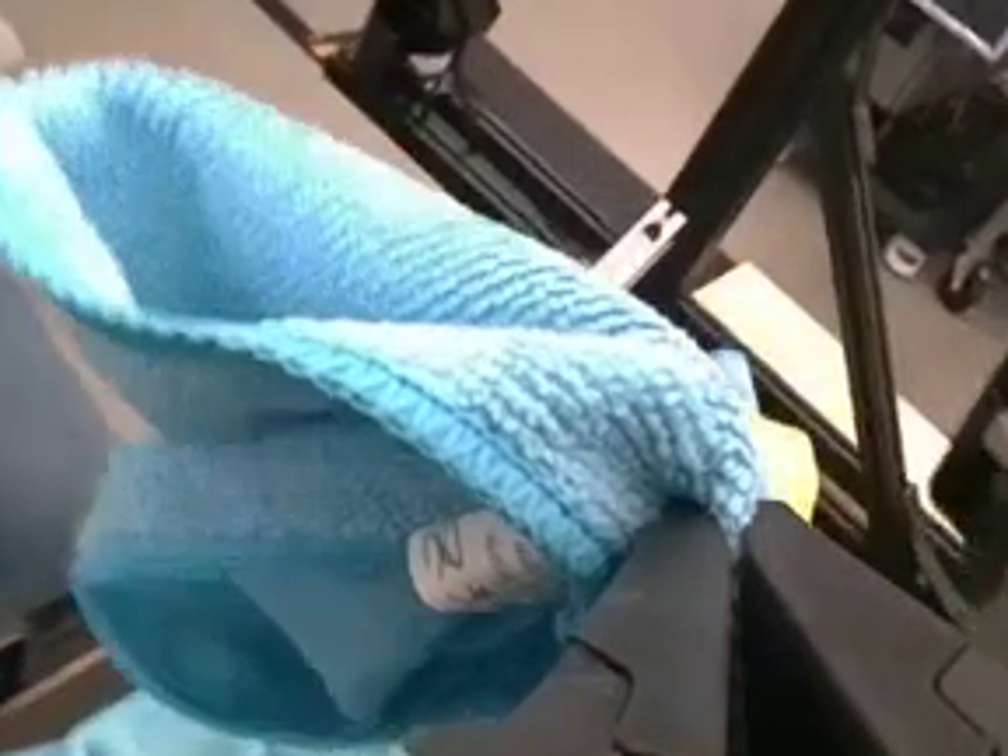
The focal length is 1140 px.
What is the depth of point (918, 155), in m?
2.81
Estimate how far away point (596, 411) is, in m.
0.11
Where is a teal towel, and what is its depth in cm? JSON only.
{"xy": [372, 467], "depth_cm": 12.4}
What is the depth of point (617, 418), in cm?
10.7
